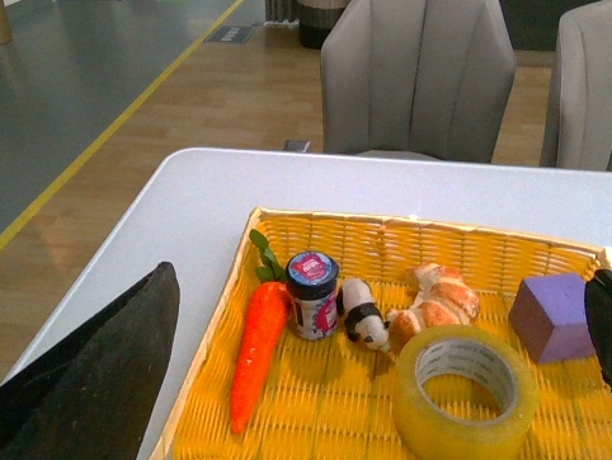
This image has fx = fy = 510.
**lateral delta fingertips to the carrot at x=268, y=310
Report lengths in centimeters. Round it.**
7 to the left

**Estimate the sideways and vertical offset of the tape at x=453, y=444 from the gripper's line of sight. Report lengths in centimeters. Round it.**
8 to the right, 29 down

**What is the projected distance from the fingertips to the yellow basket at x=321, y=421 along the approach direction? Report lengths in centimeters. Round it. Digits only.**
19

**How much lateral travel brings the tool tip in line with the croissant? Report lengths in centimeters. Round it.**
10 to the right

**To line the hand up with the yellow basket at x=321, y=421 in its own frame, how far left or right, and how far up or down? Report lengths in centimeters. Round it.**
2 to the left, 32 down

